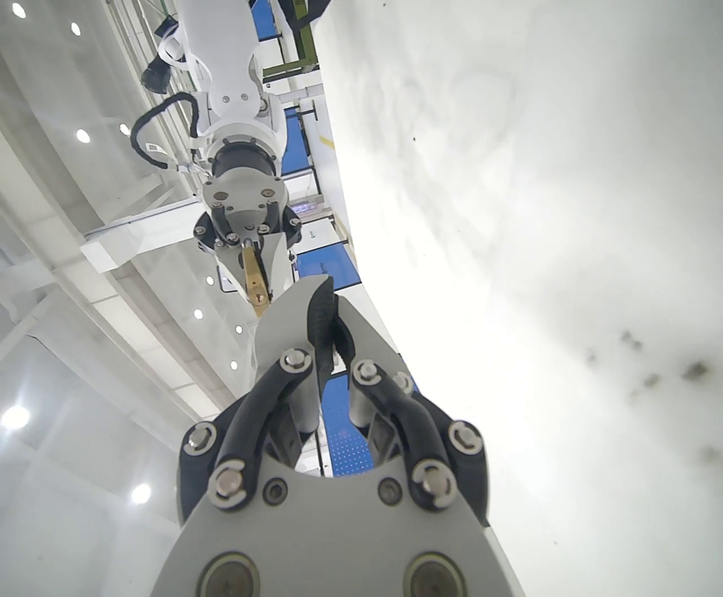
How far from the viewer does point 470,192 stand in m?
0.197

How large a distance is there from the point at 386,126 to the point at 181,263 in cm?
519.3

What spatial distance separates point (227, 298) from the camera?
556.2 centimetres

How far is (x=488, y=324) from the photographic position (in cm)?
22.1

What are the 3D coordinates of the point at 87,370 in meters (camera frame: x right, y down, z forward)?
(-2.993, 0.805, 3.010)

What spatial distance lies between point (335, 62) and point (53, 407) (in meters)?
3.892

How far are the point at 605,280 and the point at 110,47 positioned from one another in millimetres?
6270

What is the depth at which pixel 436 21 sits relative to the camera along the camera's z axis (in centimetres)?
17.0

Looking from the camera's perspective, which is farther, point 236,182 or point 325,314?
point 236,182

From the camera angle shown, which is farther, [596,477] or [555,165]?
[596,477]

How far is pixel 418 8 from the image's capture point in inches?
7.22

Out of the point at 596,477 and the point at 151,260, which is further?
the point at 151,260

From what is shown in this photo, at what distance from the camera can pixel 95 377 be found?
3063mm

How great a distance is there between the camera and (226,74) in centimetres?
25.1

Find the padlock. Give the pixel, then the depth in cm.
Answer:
[256, 282], 17.7 cm

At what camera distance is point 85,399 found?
2838mm

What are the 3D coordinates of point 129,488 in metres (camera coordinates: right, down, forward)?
(-2.492, 2.182, 2.950)

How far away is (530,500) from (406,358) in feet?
1.112
